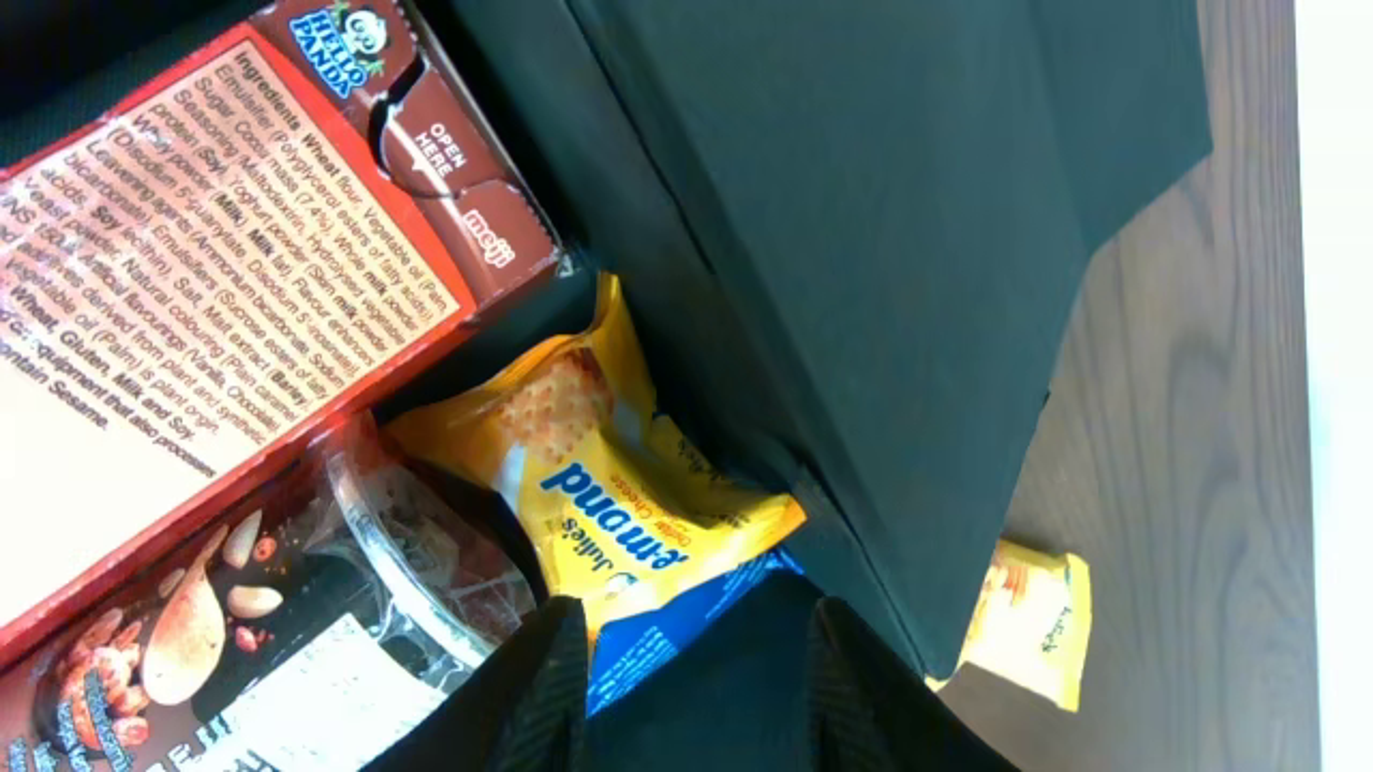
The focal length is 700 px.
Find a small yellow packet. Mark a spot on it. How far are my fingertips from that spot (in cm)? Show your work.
Where the fingertips would meet: at (685, 633), depth ≈ 9.5 cm
Small yellow packet: at (1032, 618), depth ≈ 28.1 cm
Ahead = object depth − fingertip depth = 28.1 − 9.5 = 18.6 cm
Right of the fingertips ≈ 13.9 cm
Down from the fingertips ≈ 6.0 cm
Distance = √(ahead² + right² + down²) = √(18.6² + 13.9² + 6.0²) = 24.0 cm
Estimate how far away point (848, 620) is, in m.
0.084
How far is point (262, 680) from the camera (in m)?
0.111
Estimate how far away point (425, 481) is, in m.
0.135
